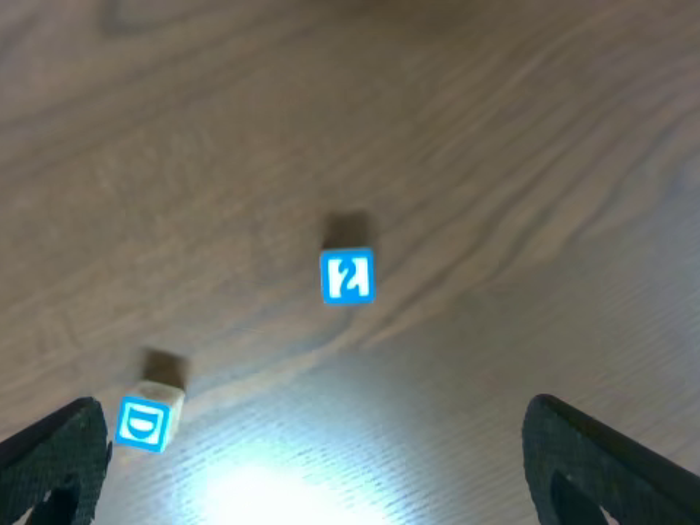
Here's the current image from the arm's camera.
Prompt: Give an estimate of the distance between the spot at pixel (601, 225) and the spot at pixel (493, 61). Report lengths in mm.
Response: ~123 mm

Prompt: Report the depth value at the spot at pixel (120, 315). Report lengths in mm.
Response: Around 296 mm.

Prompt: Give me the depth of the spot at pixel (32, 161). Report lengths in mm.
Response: It's 285 mm away.

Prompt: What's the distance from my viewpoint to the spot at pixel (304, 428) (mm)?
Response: Around 308 mm.

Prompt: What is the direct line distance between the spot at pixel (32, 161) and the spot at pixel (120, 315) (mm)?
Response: It's about 114 mm.

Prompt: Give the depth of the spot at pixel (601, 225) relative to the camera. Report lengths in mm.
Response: It's about 311 mm away.

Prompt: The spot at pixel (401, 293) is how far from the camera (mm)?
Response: About 306 mm from the camera.

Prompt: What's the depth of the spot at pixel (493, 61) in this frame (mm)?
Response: 300 mm.

